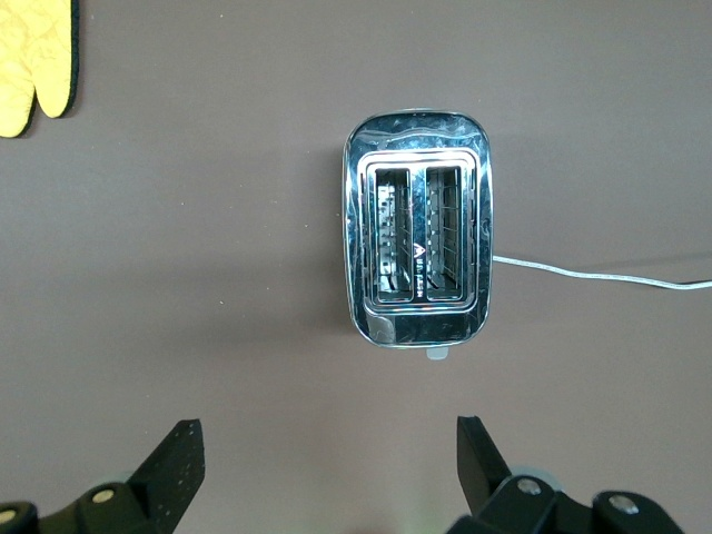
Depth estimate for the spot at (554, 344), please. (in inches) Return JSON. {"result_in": 25.5}
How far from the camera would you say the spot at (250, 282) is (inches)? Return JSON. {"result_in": 25.1}
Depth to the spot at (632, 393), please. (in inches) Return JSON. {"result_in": 25.9}
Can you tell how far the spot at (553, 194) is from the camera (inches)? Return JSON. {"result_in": 24.2}
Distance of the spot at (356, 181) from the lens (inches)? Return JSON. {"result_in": 17.3}
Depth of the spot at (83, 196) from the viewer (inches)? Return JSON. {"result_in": 24.5}
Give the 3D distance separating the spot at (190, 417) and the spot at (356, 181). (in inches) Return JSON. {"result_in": 18.7}
